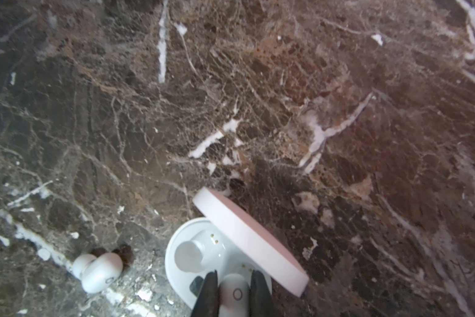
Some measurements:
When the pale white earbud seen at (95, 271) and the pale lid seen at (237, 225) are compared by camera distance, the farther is the pale white earbud.
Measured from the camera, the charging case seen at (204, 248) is 11 cm away.
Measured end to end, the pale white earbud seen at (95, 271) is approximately 3 cm.
